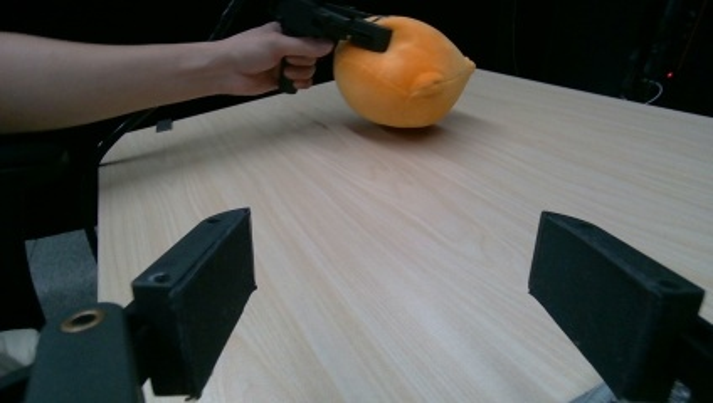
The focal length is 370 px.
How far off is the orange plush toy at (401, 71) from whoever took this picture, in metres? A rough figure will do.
0.35 metres or so.
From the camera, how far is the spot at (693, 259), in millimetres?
Depth: 230 millimetres.
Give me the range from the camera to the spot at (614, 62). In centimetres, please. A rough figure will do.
134 centimetres, roughly.
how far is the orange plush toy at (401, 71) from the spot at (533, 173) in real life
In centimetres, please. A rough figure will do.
Around 16 centimetres.
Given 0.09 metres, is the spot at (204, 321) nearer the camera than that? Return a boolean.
true
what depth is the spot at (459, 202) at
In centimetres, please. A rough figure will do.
About 31 centimetres.
